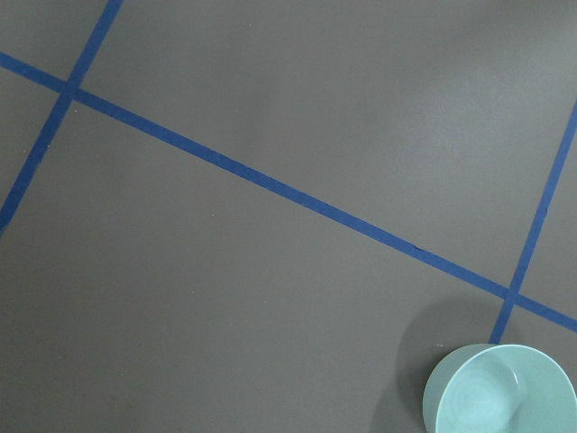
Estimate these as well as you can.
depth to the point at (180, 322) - 32.6 cm.
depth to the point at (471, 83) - 36.5 cm.
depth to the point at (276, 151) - 34.1 cm.
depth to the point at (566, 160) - 37.5 cm.
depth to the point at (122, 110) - 32.5 cm.
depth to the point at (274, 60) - 34.3 cm.
